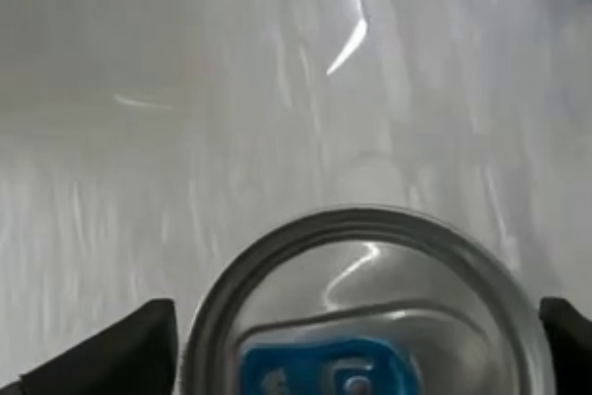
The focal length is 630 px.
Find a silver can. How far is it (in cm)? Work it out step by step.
Position in the image: (366, 374)
Edges: (180, 387), (552, 387)
Apparent size = 552 - 180 = 372 px
Real size ~ 5.3 cm
Distance from the camera = focal length * real size / apparent size = 630 * 5.3 / 372 = 9.0 cm
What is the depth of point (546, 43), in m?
0.22
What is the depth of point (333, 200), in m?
0.23
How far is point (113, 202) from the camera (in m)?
0.24
